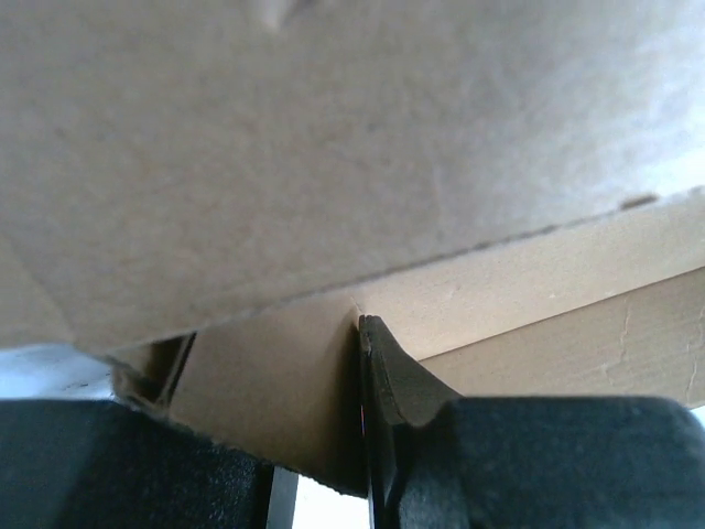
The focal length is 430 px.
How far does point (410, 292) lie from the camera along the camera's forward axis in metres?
0.14

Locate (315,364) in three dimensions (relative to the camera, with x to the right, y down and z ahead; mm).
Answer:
(-9, 20, 93)

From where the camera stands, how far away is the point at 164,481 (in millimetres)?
40

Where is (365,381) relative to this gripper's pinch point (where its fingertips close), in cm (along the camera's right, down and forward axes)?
(0.9, 0.6, -5.3)

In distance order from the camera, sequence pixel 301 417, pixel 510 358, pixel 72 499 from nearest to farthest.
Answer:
pixel 72 499
pixel 301 417
pixel 510 358

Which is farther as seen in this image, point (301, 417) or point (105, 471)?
point (301, 417)

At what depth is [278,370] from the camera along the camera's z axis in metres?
0.07

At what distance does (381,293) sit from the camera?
0.474ft

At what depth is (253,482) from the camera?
2.39 inches

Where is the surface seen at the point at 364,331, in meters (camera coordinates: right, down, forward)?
(0.002, 0.017, 0.124)

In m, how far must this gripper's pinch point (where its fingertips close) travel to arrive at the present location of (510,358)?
0.07

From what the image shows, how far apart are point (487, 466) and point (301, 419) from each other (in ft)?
0.17

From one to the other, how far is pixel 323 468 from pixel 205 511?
3.5 centimetres

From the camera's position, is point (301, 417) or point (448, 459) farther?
point (301, 417)

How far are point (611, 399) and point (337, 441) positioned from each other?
0.07m

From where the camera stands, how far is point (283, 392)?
0.242ft

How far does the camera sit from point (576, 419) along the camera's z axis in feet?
0.11

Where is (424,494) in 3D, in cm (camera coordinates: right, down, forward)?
(0.6, 2.0, 3.8)

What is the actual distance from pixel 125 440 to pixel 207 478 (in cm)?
2.1

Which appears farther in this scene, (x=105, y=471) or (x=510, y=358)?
(x=510, y=358)

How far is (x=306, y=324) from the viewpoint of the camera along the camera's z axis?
0.312ft

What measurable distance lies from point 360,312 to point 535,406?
0.386ft

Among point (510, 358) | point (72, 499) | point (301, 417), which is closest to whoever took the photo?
point (72, 499)

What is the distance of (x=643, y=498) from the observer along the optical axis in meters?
0.03
